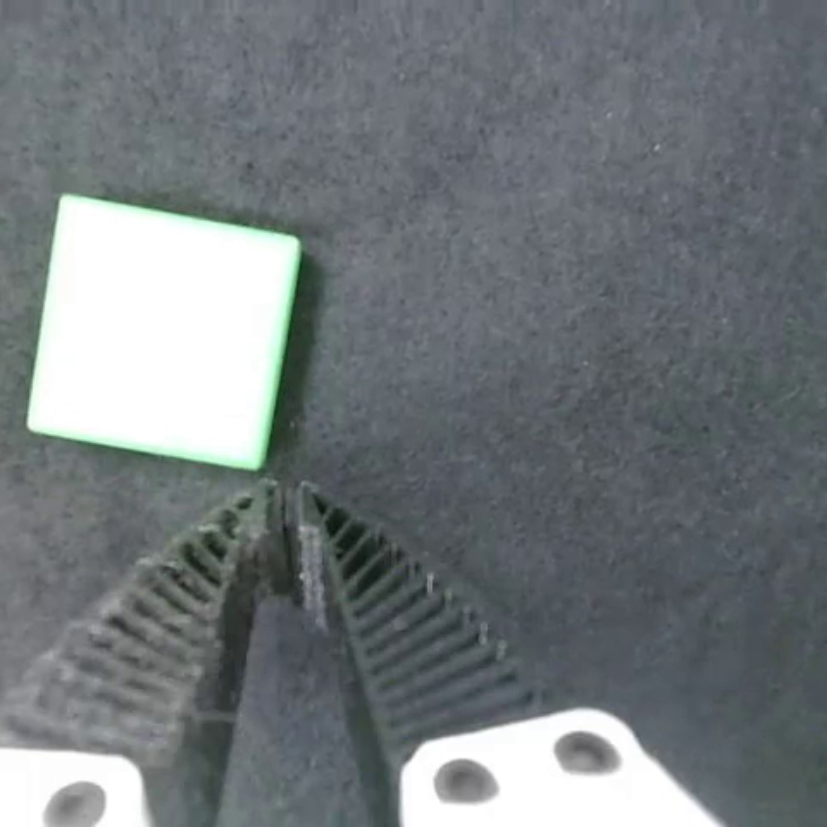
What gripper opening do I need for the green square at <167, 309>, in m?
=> About 0.036 metres across.
